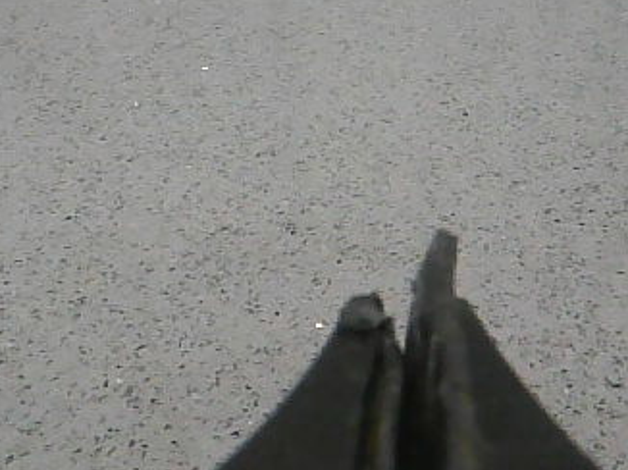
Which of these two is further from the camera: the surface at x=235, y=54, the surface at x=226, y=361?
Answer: The surface at x=235, y=54
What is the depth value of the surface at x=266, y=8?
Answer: 59.6 centimeters
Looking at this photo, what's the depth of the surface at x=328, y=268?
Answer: 38.5 centimeters
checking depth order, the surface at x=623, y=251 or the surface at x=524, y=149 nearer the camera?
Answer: The surface at x=623, y=251
